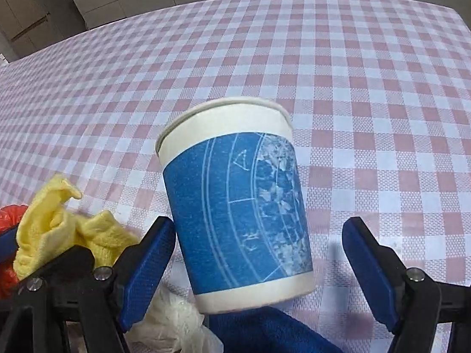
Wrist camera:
Prompt: Could a parallel gripper set to 30 millimetres close around the blue cup? Answer in JSON.
Response: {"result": false}

Prompt: I want the one farther from the camera, the blue cup or the pink checked cloth. Answer in JSON.
Response: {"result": "pink checked cloth"}

